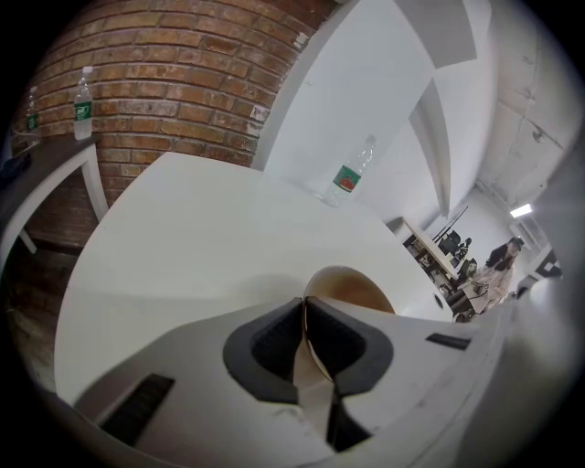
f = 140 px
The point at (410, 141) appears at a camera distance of 25.1 in.
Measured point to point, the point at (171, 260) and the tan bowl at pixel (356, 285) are 7.6 in apart.
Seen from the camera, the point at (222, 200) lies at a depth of 7.7 in.
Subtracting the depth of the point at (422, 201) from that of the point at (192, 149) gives -36.5 in.
